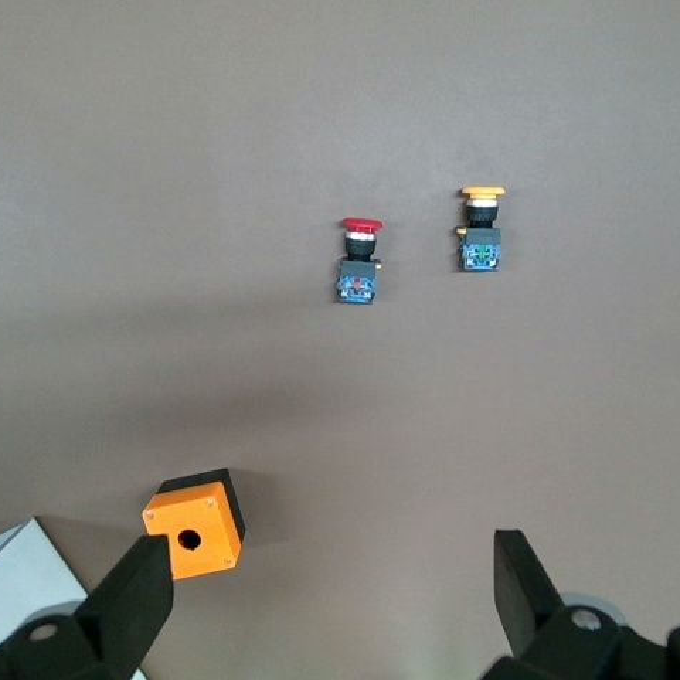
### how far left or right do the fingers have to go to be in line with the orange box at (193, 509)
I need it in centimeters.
Left 15.0 cm

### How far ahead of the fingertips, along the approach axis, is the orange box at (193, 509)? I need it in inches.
Around 13.2 in

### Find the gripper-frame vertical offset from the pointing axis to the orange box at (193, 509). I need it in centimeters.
Down 13.7 cm

